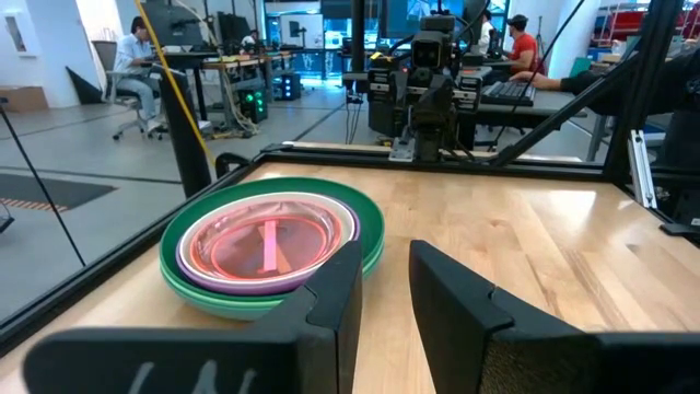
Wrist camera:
> Check if the spot at pixel 43,161 is closer to camera than the person seen at 140,48.
[a] Yes [b] No
[a]
> camera to the spot at pixel 69,118 distance pls
[a] 5.0 m [b] 2.4 m
[a]
> Depth-wise, how much farther is the spot at pixel 328,114 than the spot at pixel 334,270?
[a] 2.8 m [b] 4.6 m
[b]
> Which one is more distant from the lens: the spot at pixel 7,219 or the spot at pixel 77,42?
[a] the spot at pixel 7,219 [b] the spot at pixel 77,42
[b]
> Is the gap between the camera and the spot at pixel 272,54 smaller than 10 m?
[a] Yes [b] No
[a]
> How long would a straight line from the spot at pixel 69,118 to the person seen at 140,48 be?
[a] 2.0 m [b] 3.0 m
[a]
